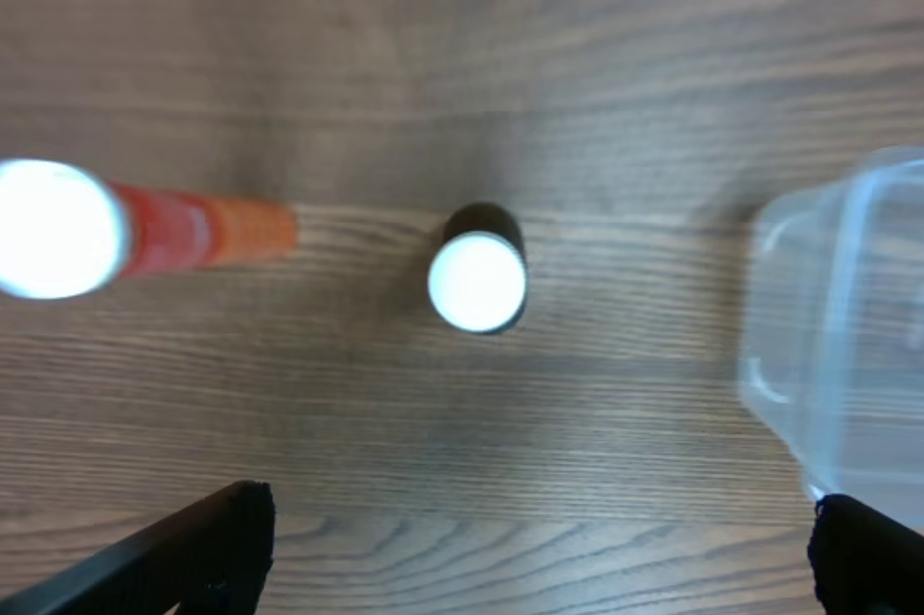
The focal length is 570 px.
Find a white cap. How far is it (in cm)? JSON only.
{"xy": [478, 270], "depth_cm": 16.6}
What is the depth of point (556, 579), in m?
0.30
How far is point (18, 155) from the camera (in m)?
0.26
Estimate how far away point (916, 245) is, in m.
0.29
